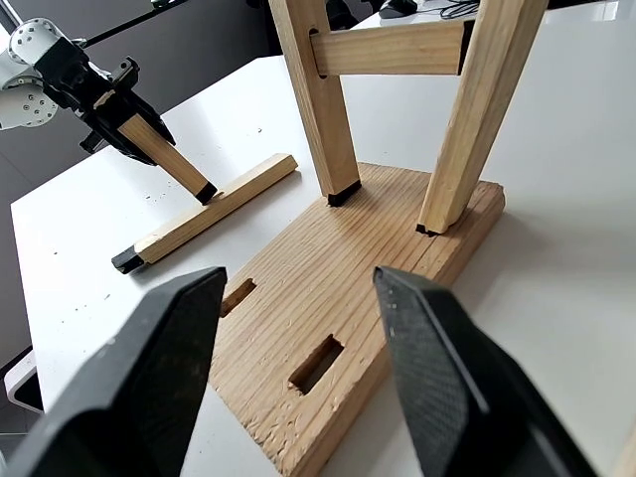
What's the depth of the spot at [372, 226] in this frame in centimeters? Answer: About 23.1 centimetres from the camera.
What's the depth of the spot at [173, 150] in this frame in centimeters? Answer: About 31.4 centimetres from the camera.
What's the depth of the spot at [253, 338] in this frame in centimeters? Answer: About 19.4 centimetres from the camera.
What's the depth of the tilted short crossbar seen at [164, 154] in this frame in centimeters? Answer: About 31.0 centimetres from the camera.
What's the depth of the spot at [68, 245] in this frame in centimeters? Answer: About 41.1 centimetres from the camera.
